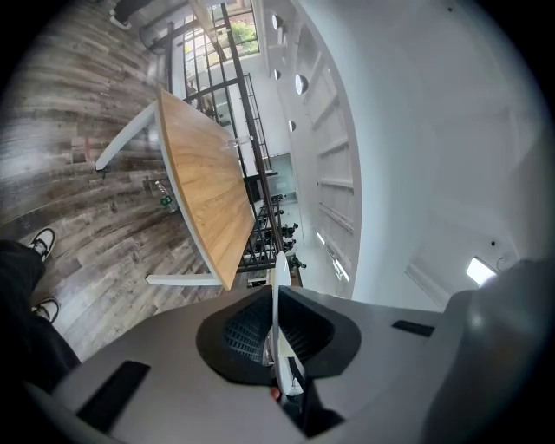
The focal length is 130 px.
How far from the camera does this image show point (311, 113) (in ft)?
15.123

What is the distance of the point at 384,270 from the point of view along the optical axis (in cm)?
184.3

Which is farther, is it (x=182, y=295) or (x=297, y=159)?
(x=297, y=159)

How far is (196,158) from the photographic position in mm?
516

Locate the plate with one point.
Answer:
[276,285]

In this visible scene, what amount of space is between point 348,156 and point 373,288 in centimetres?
390.7

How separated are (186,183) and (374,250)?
231.7 centimetres

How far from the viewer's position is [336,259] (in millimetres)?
4598

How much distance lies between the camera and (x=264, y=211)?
17.068ft

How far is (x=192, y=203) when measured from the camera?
462 mm

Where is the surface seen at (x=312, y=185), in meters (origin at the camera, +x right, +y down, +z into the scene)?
(1.798, -1.783, 6.111)

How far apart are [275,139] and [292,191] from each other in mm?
2798

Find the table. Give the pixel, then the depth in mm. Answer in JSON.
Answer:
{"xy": [204, 187], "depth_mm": 566}

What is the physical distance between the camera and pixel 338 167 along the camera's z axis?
452.6cm

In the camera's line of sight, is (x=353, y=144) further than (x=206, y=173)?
Yes

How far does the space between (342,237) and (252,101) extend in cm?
747.0

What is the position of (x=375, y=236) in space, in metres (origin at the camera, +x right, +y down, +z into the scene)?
(1.439, 0.214, 1.621)

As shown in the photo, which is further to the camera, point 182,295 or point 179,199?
point 182,295

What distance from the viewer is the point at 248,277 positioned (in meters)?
2.956
